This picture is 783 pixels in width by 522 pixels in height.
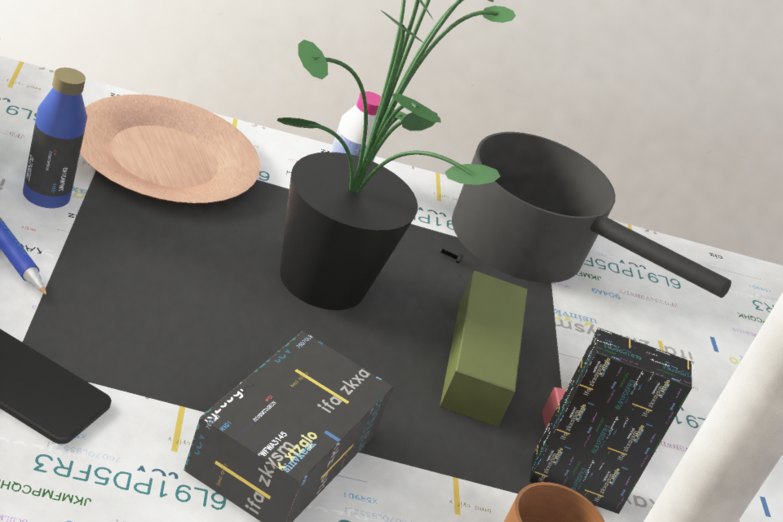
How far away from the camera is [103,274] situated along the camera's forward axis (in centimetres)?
131.4

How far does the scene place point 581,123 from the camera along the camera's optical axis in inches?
75.18

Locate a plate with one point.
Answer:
(168, 148)

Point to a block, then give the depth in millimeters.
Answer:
[485, 349], 1323 millimeters

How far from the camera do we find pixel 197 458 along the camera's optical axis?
112.6 cm

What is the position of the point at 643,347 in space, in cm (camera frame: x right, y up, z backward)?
(22.5, -7.7, -120.2)

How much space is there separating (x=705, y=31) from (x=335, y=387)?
901mm

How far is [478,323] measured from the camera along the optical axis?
135.5 cm

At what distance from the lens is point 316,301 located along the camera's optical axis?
137.2 centimetres

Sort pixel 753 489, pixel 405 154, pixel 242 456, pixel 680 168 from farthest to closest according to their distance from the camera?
pixel 680 168 → pixel 405 154 → pixel 242 456 → pixel 753 489

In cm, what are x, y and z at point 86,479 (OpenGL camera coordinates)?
(-24.8, -17.8, -110.0)

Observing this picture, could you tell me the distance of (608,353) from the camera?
3.861 ft

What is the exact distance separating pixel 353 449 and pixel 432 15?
796 mm

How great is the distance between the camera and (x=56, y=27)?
1.821m

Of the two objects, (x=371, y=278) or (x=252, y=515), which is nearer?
(x=252, y=515)

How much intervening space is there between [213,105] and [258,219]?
0.467m

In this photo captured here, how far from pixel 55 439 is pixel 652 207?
112.0cm

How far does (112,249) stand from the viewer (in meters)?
1.349

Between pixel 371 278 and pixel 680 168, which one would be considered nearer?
pixel 371 278
